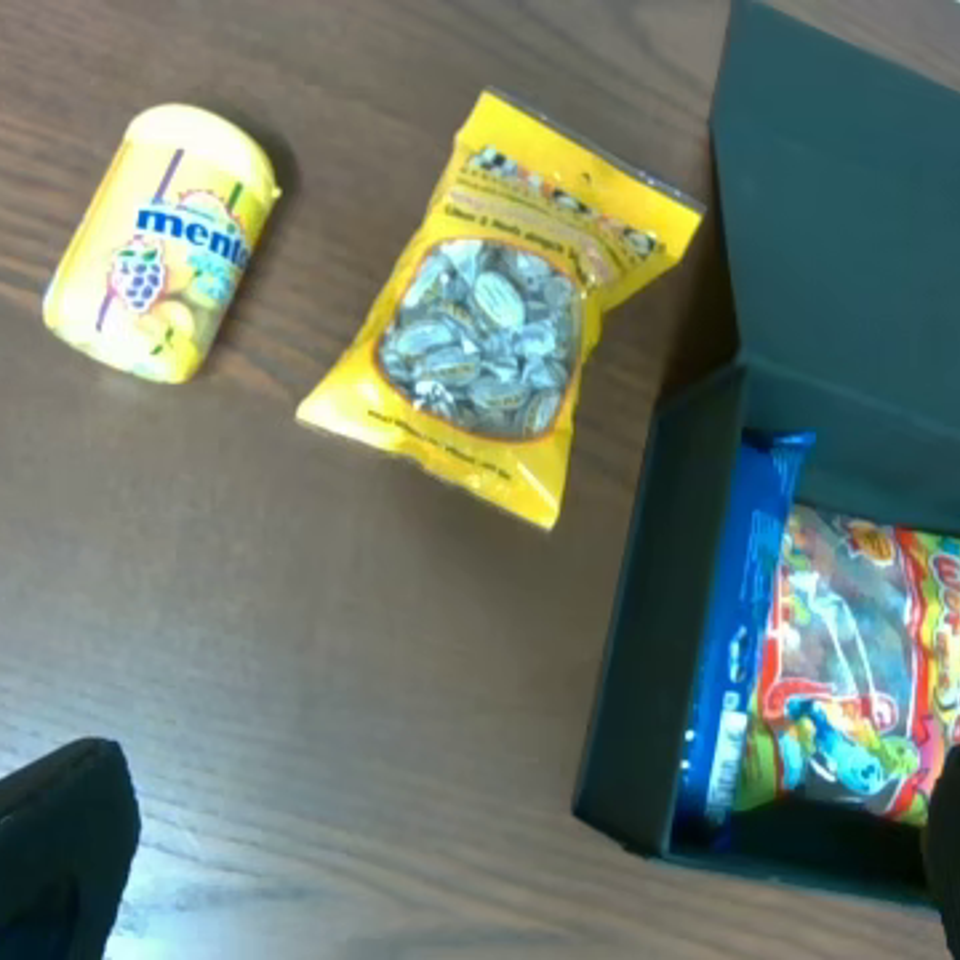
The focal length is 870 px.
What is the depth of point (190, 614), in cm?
33.4
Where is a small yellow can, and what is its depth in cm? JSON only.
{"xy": [172, 228], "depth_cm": 30.0}
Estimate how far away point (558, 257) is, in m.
0.358
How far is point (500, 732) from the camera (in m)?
0.358
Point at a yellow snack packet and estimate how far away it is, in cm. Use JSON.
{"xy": [556, 228], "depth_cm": 36.1}
